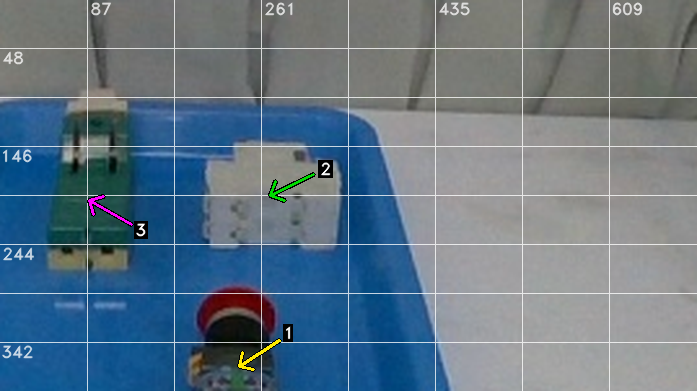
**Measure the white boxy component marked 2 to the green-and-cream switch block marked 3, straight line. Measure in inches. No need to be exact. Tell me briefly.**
roughly 4 in

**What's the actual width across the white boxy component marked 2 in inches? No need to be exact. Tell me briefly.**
Around 3 in, I'd say.

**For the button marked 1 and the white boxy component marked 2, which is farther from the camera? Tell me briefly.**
Probably the white boxy component.

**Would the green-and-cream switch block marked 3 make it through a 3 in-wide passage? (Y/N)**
Y.

